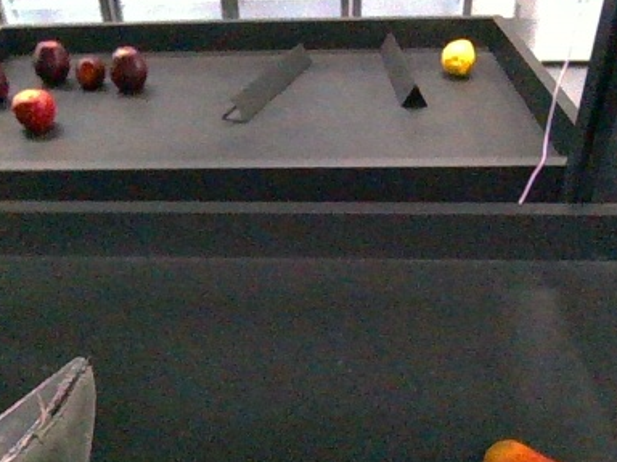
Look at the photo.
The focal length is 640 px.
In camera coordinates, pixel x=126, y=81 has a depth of 1.3 m.
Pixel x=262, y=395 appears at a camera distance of 0.6 m.
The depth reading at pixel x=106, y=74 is 1.4 m.
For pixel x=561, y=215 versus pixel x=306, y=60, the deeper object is pixel x=306, y=60.
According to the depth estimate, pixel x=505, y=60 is 1.4 m from the camera.
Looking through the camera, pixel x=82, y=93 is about 1.3 m away.
